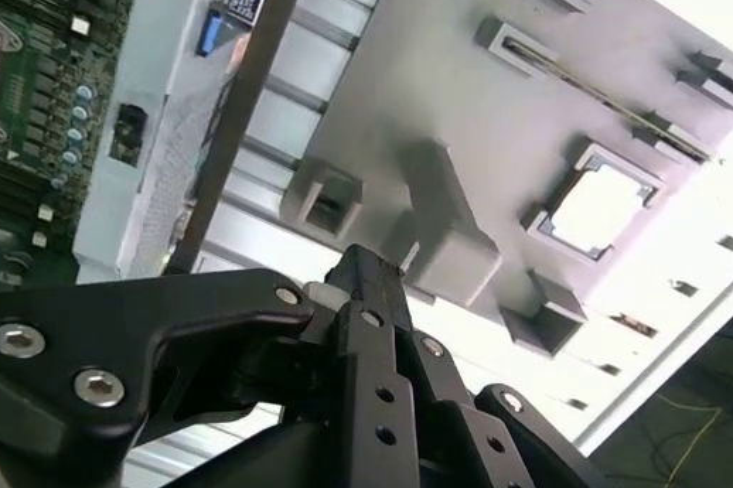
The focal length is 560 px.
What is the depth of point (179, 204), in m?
0.311
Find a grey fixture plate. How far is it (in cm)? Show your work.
Location: (419, 79)
Edge pixels: (355, 53), (664, 203)
Apparent size = √((664 − 355)² + (203 − 53)²) = 343 px
Physical size ≈ 21.3 cm
Distance from the camera = focal length × physical size ÷ apparent size = 560 × 21.3 ÷ 343 = 34.8 cm
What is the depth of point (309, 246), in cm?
38.5
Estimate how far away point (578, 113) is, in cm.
32.6
